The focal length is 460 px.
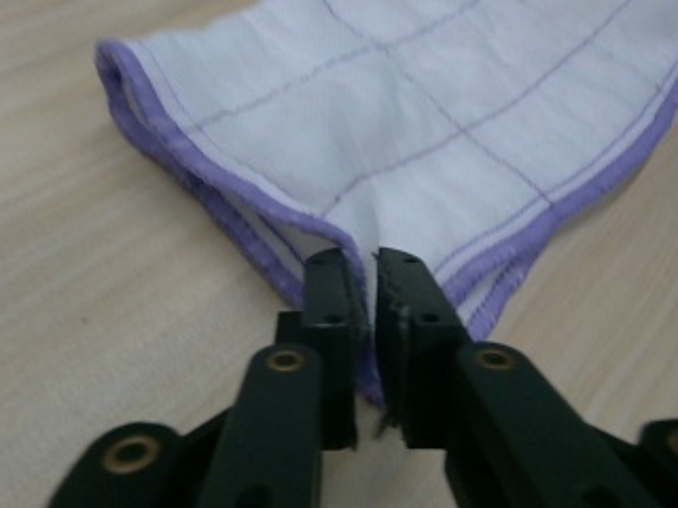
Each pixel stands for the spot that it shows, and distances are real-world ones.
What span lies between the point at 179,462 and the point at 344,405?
0.029m

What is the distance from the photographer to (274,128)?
0.434ft

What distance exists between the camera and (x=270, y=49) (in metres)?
0.161

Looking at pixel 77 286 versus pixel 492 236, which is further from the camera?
pixel 492 236

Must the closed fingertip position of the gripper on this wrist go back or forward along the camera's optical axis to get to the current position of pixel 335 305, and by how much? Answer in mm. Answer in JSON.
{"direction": "back", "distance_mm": 34}

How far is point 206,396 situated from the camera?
106mm

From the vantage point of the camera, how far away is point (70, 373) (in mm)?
101

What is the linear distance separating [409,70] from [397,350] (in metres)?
0.129

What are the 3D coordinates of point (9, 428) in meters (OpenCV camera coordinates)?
(-0.069, 0.037, 0.093)

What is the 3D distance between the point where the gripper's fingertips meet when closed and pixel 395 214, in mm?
25

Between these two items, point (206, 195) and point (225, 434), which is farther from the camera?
point (206, 195)

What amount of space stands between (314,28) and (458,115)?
6.3 centimetres

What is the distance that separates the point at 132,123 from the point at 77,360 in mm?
70

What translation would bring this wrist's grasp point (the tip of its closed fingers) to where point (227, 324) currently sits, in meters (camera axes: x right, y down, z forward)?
(-0.034, 0.010, 0.002)

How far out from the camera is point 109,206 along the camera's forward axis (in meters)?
0.124

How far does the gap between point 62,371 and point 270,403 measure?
6.7 cm

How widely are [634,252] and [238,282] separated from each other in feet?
0.448

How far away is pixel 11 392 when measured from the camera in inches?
3.80

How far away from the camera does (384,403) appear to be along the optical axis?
3.43 inches

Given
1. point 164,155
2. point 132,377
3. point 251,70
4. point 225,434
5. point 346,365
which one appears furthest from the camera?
point 251,70

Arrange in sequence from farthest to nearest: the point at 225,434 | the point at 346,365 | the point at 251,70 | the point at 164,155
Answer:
the point at 251,70
the point at 164,155
the point at 346,365
the point at 225,434

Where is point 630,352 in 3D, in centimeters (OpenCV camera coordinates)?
(8.8, 3.0, 14.1)

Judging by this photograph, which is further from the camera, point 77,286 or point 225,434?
point 77,286

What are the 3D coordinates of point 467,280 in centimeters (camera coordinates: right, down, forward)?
(3.3, 0.7, 11.9)

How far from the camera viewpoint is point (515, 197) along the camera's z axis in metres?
0.151

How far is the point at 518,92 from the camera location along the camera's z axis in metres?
0.183

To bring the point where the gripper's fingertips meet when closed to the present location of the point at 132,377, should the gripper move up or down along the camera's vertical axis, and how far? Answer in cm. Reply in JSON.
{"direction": "down", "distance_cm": 2.1}
